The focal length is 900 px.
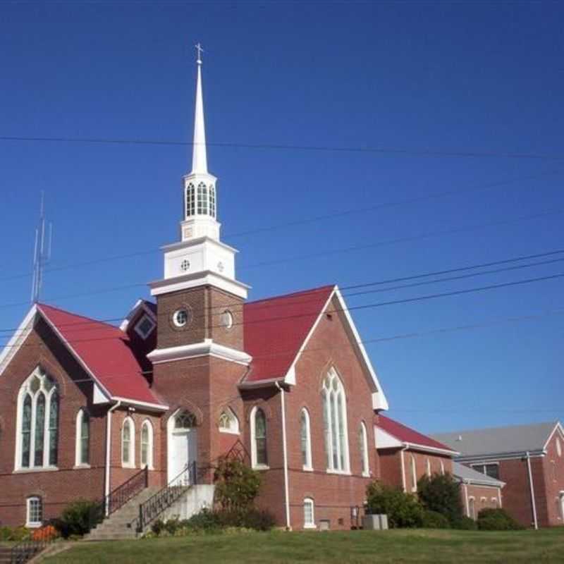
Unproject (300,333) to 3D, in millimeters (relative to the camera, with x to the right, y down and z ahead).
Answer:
(819, 2242, 39688)

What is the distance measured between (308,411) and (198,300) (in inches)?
264

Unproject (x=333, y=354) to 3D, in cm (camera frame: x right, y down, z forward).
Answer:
(237, 335, 4194)

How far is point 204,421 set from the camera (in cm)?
3597

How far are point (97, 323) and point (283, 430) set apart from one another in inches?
400

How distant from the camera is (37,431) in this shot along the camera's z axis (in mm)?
37062

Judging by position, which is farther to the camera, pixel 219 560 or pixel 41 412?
pixel 41 412

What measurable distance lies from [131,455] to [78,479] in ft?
7.19

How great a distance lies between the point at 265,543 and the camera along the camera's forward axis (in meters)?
26.2

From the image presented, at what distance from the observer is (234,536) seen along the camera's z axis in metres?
28.0

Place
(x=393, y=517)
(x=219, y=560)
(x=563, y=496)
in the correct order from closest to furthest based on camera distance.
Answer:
(x=219, y=560)
(x=393, y=517)
(x=563, y=496)

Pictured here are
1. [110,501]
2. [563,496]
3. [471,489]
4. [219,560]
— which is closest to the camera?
[219,560]

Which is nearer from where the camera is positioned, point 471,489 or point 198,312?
point 198,312

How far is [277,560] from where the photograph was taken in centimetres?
2353

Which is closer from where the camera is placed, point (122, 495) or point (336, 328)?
point (122, 495)

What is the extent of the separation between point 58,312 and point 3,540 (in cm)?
976

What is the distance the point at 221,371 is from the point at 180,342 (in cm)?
216

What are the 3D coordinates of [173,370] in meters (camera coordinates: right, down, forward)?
(-4.52, 3.67, 37.53)

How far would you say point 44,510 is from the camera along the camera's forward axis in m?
35.5

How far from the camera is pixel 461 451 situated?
71.5m

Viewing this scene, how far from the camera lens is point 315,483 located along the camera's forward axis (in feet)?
125

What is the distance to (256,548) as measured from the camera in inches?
993

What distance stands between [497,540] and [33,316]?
21360 millimetres
